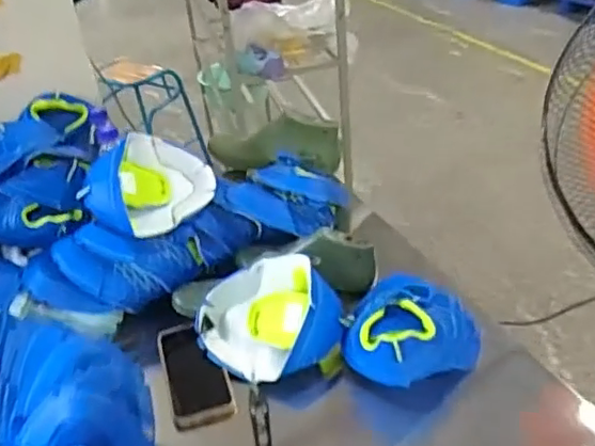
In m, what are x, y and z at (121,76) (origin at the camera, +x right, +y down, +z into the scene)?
(-0.794, -0.662, 2.749)

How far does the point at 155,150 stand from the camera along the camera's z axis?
3.121 ft

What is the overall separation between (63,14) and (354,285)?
63.6 cm

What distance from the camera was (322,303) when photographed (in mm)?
792

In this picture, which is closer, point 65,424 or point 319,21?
point 65,424

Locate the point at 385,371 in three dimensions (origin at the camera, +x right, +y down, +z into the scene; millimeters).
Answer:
(101, 173, 723)

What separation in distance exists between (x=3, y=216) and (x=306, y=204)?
461mm

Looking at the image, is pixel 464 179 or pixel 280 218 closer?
pixel 280 218

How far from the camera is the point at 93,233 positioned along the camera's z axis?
879mm

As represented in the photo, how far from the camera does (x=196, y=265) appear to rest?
0.920 metres

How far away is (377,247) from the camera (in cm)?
105.2

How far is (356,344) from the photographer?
746 millimetres

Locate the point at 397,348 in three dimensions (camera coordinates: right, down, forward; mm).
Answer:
(112, 140, 696)

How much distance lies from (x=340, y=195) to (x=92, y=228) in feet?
1.313

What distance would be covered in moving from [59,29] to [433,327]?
0.745 meters

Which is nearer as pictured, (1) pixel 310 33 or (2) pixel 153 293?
(2) pixel 153 293

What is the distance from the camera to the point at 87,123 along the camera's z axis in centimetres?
99.0

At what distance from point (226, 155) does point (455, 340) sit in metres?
0.651

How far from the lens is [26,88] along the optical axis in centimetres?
99.4

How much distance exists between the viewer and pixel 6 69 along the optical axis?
979 mm

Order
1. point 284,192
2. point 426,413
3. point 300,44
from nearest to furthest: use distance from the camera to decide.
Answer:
point 426,413
point 284,192
point 300,44

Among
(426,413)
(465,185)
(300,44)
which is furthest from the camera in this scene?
(465,185)

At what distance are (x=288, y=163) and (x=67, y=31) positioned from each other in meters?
0.429
